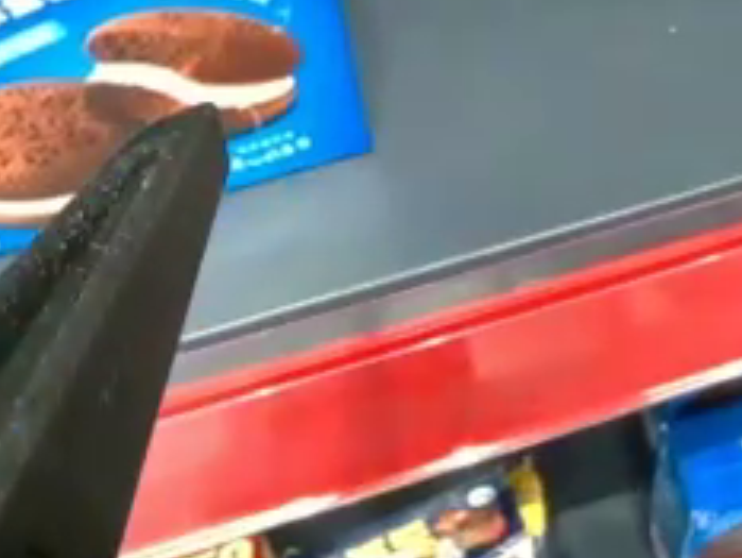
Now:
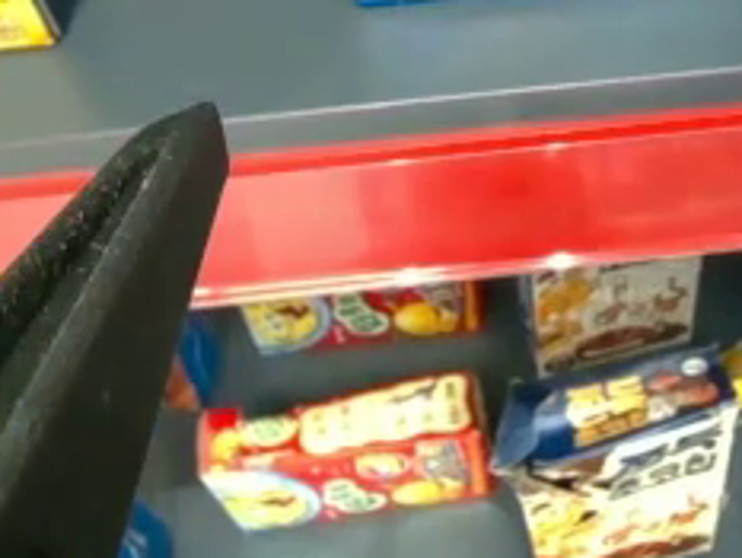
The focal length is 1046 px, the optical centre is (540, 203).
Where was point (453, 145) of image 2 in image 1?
hidden
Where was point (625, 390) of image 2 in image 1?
[410, 537]
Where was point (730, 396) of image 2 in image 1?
[519, 528]
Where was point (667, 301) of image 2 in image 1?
hidden
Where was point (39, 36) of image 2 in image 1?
out of view
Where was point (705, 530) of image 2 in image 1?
out of view
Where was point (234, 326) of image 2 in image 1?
out of view
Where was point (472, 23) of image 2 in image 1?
hidden
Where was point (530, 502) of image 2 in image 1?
out of view
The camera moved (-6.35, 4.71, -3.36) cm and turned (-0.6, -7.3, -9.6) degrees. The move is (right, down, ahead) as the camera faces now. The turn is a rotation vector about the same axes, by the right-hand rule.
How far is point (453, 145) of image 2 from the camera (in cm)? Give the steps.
In image 1: hidden, so can't triangulate
Estimated depth: about 25.3 cm
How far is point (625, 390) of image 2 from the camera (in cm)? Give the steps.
In image 1: (410, 537)
Lens distortion: small
Without the rotation = (410, 537) rotated by (0.6, 7.3, 9.6) degrees = (491, 507)
Parallax in x = 491 - 625 = -134 px
Pixels from centre = 491 - 540 = -49 px
Depth = (focal length * move right - pixels from centre * move ahead) / parallax = (1046 * (-6.35) - (-49) * (-3.36)) / (-134) = (-6642.1 - 164.64) / (-134) = -6806.74 / (-134) = 50.8 cm
